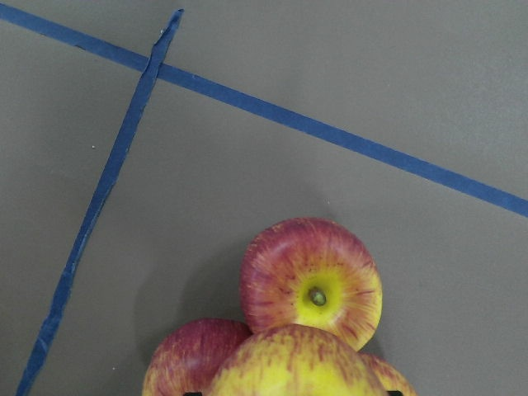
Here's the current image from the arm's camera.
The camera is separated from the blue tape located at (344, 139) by 235mm.
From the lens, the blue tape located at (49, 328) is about 226mm away.
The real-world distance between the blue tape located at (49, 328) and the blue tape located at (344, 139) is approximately 210mm.
